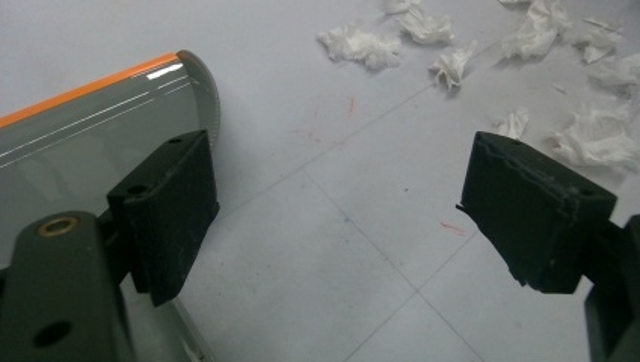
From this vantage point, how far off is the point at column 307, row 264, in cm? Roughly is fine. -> 17 centimeters
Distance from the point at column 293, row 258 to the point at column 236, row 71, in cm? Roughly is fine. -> 15 centimeters
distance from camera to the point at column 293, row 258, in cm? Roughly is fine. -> 17 centimeters
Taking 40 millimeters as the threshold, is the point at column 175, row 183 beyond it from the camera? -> Yes
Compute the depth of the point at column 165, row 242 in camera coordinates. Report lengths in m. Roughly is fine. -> 0.07 meters
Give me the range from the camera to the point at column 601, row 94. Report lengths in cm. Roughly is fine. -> 24 centimeters
